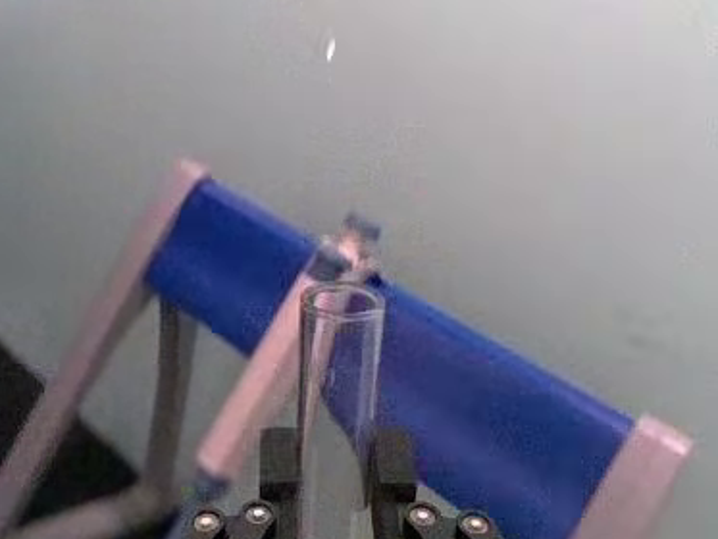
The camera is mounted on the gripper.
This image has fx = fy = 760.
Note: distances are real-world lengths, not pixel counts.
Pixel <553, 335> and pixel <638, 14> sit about 18.0 centimeters from each other.
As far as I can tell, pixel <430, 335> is 35.2 centimeters from the camera.
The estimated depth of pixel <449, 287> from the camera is 46.8 centimeters.
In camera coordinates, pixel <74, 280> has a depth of 64.8 centimeters.
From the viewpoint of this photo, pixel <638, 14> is 40.3 centimeters away.
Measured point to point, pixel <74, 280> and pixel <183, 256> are 27.4 centimeters apart.
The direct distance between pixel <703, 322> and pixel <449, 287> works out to 13.9 centimeters.
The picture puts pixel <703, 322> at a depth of 39.8 centimeters.
